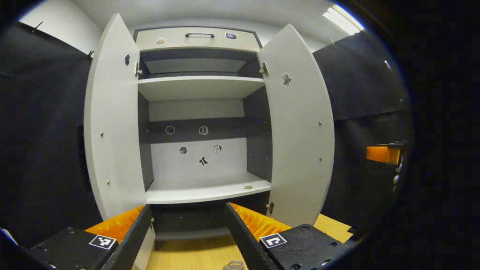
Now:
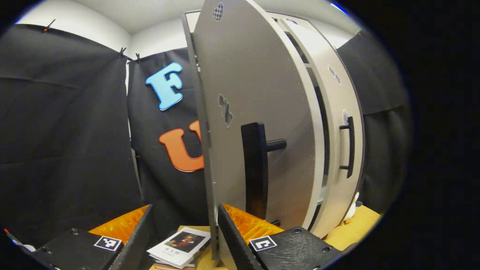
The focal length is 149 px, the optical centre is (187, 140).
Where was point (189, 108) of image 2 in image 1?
hidden
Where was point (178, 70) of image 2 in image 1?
hidden
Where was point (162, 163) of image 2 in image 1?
hidden
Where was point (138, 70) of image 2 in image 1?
hidden
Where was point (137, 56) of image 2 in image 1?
hidden
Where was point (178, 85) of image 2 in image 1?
hidden
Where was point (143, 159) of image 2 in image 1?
hidden
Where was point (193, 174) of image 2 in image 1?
hidden
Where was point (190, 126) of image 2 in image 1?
hidden
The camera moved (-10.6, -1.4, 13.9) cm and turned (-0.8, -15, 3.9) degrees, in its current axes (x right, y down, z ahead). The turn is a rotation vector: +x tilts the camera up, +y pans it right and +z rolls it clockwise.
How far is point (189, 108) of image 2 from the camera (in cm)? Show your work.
Match in image 1: hidden, so can't triangulate
Estimated depth ~ 91.2 cm
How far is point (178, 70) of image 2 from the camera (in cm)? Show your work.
Match in image 1: hidden, so can't triangulate
Estimated depth ~ 89.3 cm
